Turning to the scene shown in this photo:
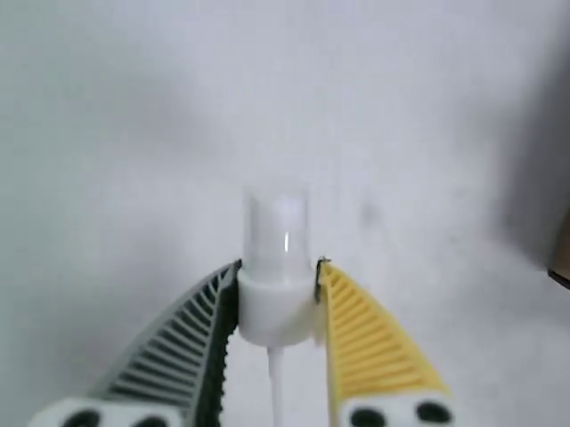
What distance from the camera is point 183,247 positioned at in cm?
21.1

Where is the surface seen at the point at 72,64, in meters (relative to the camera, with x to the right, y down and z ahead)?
(-0.104, -0.073, 0.196)

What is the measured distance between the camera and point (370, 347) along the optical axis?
9.6 centimetres

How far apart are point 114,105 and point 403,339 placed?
0.174 metres

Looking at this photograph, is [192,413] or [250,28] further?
[250,28]

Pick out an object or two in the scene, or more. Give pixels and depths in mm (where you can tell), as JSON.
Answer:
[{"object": "white table", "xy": [134, 107], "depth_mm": 199}, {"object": "clear cap", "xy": [276, 228]}]

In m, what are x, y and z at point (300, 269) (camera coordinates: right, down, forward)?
(0.004, 0.016, 0.120)

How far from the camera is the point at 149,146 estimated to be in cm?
20.3

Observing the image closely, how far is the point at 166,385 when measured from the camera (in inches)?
3.28

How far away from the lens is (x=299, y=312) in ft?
0.393

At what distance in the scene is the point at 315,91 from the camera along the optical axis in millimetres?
197

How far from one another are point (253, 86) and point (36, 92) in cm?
10.7

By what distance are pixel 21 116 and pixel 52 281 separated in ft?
0.283

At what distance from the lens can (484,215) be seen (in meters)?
0.207

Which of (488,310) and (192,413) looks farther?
(488,310)

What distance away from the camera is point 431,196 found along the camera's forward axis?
20.6 centimetres

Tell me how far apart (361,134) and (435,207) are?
5.4 centimetres
